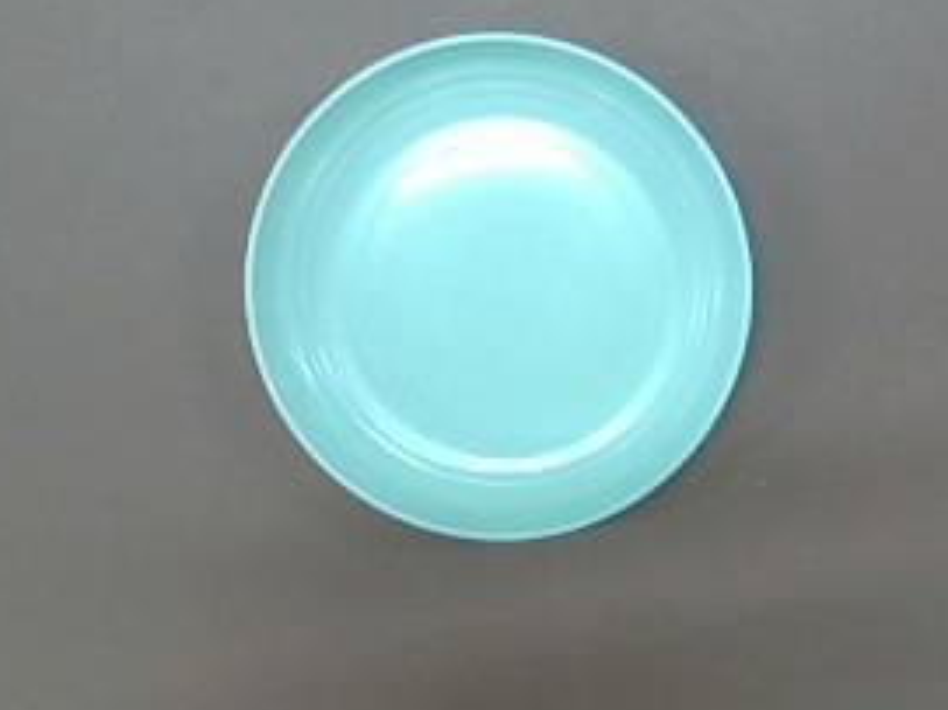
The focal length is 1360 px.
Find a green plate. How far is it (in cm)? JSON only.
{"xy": [494, 267], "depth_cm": 54.6}
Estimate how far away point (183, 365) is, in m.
0.558
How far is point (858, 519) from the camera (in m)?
0.565
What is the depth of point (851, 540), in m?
0.567
